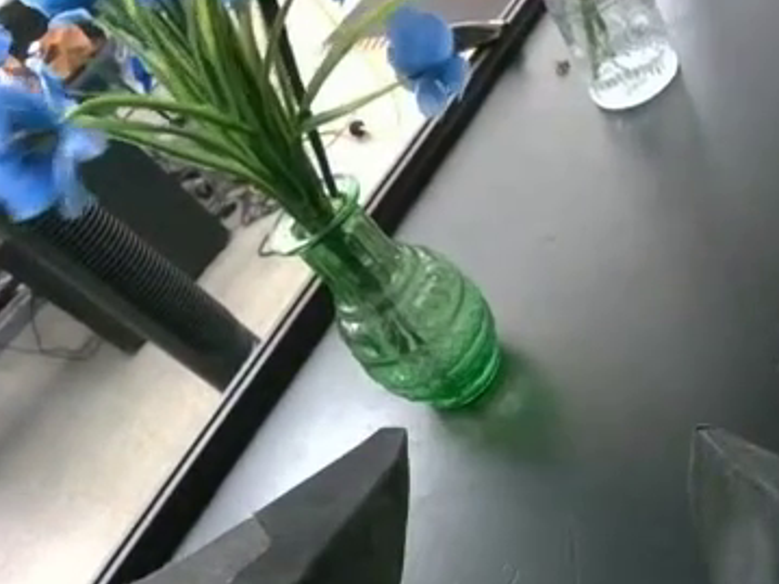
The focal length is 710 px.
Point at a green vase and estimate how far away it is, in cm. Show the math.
Position in the image: (417, 326)
Edges: (345, 344), (434, 255)
Size in pixels = sqrt((434 - 345)^2 + (344 - 255)^2) = 126 px
Actual size: about 6.3 cm
Distance from the camera = focal length * actual size / size in pixels = 710 * 6.3 / 126 = 35.5 cm
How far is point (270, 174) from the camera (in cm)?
28.9
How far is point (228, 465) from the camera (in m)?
0.469
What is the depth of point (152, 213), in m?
2.508
